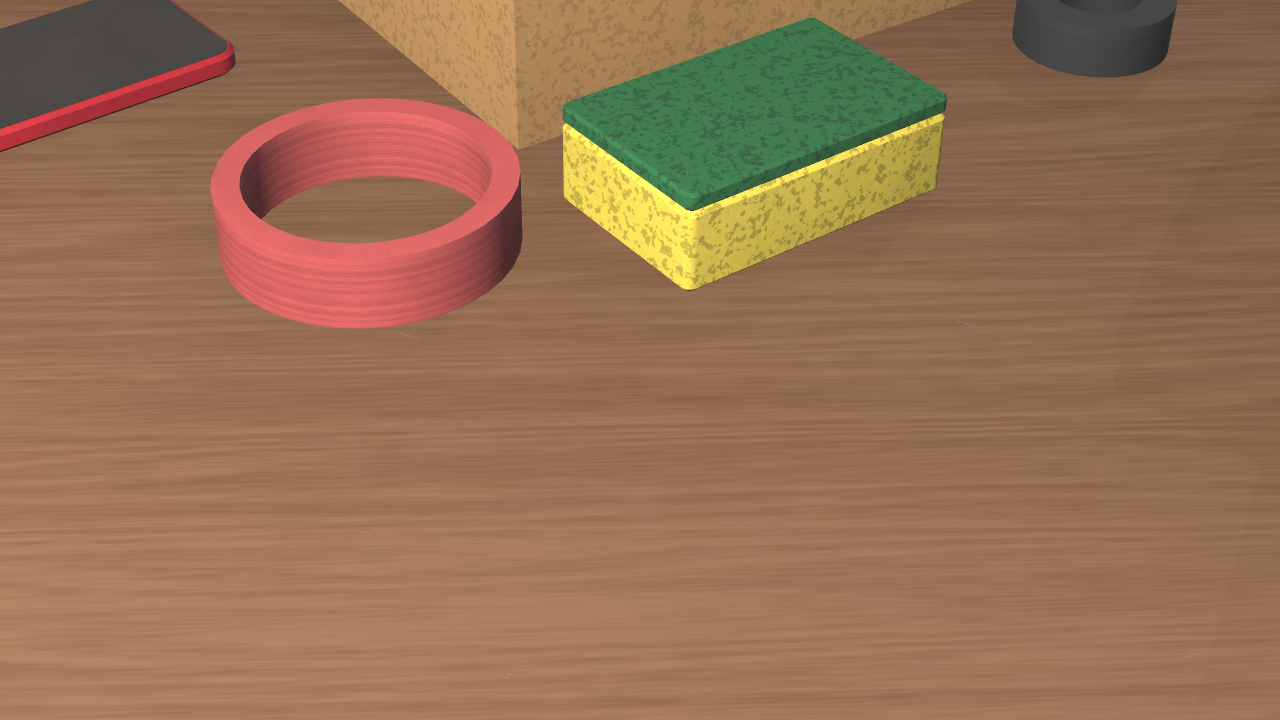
What depth does the camera see the sponge at 751,150 at? I need it in cm. 59.2 cm.
Work out how far the point at 17,130 is from the camera's viewpoint. I need it in cm. 65.4 cm.
Please tell me the depth of the point at 308,194 as seen from the camera. I need it in cm. 63.6 cm.
Calculate the distance from the point at 63,77 to the sponge at 751,150. I need it in cm. 24.9 cm.
Is distance camera to the point at 656,42 smaller than 30 cm? No.
please estimate depth for the point at 725,41
I need it in cm. 68.8 cm.
